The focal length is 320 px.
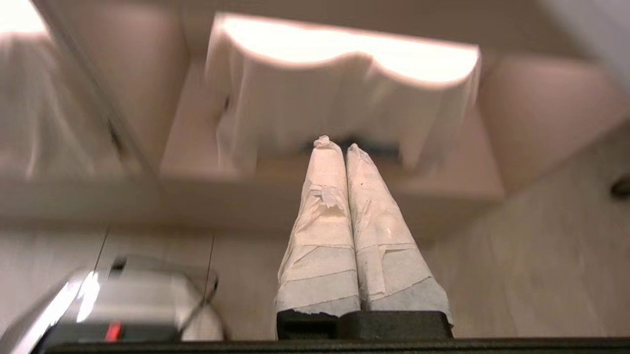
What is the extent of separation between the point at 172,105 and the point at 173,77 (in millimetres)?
64

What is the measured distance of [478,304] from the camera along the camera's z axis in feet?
3.51

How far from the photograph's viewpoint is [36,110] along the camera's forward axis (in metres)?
0.60

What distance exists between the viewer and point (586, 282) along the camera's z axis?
1.16m

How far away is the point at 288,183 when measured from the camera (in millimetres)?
730

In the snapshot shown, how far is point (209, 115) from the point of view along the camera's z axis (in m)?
0.77

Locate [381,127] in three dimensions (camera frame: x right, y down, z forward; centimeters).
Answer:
(13.8, -10.7, 68.1)

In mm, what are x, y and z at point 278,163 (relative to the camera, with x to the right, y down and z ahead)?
(-89, -32, 739)

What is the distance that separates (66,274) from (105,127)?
0.56 metres

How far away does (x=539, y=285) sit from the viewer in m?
1.13

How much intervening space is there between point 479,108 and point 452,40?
23.94 inches

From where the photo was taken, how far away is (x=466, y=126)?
88.2 cm

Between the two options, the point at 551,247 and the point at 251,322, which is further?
the point at 551,247

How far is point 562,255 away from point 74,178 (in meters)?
1.57

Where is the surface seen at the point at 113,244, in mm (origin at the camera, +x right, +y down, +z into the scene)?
(-632, 206, 989)

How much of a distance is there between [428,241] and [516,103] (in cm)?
52.7

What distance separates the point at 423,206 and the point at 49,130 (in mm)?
846

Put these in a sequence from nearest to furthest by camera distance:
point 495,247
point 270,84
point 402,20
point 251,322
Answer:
point 402,20 → point 270,84 → point 251,322 → point 495,247

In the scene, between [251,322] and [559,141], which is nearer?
[559,141]

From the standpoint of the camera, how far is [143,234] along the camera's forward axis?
1010 millimetres

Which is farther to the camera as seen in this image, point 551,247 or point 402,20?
point 551,247

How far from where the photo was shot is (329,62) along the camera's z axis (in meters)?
0.57

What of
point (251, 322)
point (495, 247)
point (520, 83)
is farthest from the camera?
point (495, 247)
